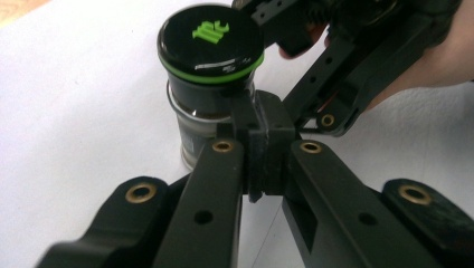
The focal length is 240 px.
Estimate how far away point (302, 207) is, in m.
0.081
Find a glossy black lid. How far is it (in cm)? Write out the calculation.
Position in the image: (209, 44)
Edges: (158, 44), (263, 44)
Apparent size = 263 - 158 = 105 px
Physical size ≈ 3.8 cm
Distance from the camera = focal length × physical size / apparent size = 240 × 3.8 / 105 = 8.7 cm
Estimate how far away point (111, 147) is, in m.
0.178
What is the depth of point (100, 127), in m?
0.184
